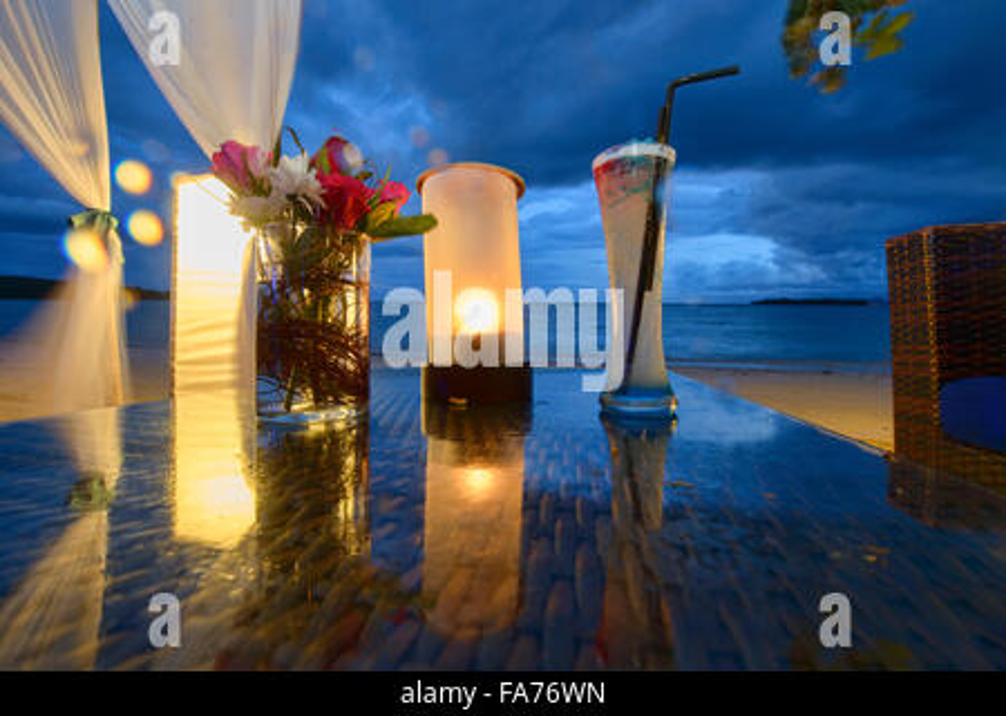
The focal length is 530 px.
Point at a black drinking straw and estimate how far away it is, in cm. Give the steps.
Pixel: (653, 204)
Edge pixels: (627, 381), (689, 74)
Apparent span = sqrt((689 - 627)**2 + (381 - 74)**2) = 313 px
Actual span ~ 20.6 cm
Depth = focal length * actual span / apparent span = 530 * 20.6 / 313 = 34.9 cm
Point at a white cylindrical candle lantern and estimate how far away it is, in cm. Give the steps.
Pixel: (475, 285)
Edge pixels: (470, 164), (479, 401)
Apparent span = sqrt((479 - 470)**2 + (401 - 164)**2) = 237 px
Actual span ~ 18.7 cm
Depth = focal length * actual span / apparent span = 530 * 18.7 / 237 = 41.8 cm
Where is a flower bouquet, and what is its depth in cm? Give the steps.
Pixel: (314, 269)
Edge pixels: (291, 130), (318, 419)
Apparent span = sqrt((318 - 291)**2 + (419 - 130)**2) = 290 px
Actual span ~ 17.2 cm
Depth = focal length * actual span / apparent span = 530 * 17.2 / 290 = 31.4 cm
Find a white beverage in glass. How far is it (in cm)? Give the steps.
Pixel: (624, 274)
Edge pixels: (631, 142), (640, 417)
Apparent span = sqrt((640 - 631)**2 + (417 - 142)**2) = 275 px
Actual span ~ 18.2 cm
Depth = focal length * actual span / apparent span = 530 * 18.2 / 275 = 35.1 cm
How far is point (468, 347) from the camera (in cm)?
40.7
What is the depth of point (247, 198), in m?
0.296
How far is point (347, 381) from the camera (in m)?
0.328
